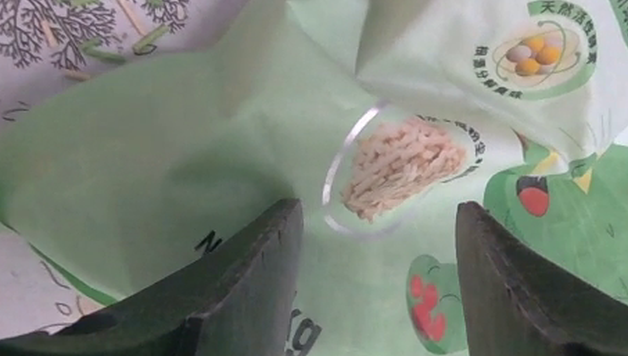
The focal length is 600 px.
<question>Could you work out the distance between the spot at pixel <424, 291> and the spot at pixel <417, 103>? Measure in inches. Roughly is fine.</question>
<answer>Best guess: 2 inches.</answer>
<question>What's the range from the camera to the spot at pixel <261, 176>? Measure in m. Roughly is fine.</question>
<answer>It's roughly 0.15 metres from the lens.</answer>
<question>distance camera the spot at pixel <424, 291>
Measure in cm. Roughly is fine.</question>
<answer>About 18 centimetres from the camera.</answer>
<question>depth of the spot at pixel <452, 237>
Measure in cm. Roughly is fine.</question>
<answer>It's roughly 19 centimetres from the lens.</answer>
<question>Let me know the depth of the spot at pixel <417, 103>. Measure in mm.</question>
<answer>It's roughly 163 millimetres from the lens.</answer>
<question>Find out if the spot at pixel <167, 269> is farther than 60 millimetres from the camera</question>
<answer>yes</answer>
